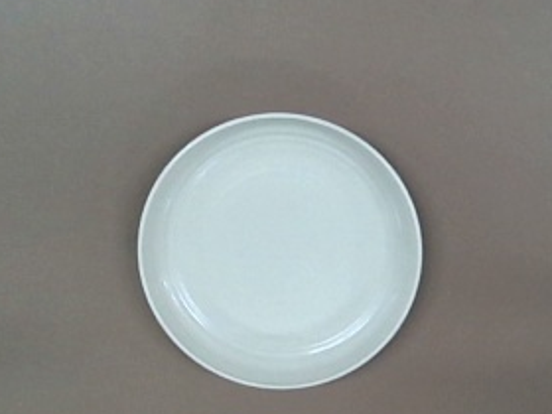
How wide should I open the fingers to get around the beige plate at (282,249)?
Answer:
~20.0 centimetres
